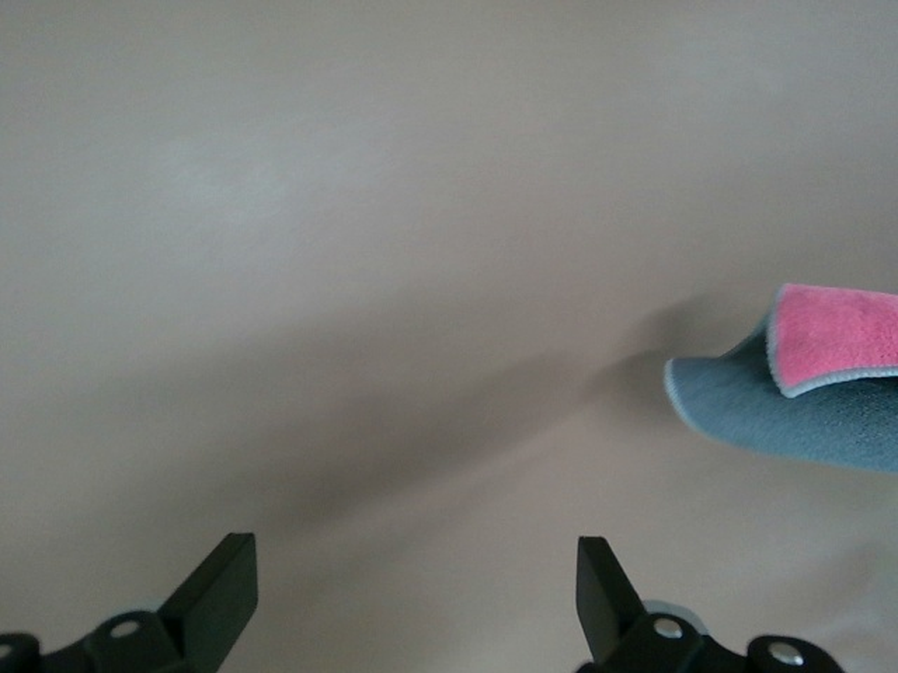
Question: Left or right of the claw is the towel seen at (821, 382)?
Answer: right

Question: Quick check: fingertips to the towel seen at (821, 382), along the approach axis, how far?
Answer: about 153 mm

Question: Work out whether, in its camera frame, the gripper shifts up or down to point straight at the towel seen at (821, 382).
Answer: up

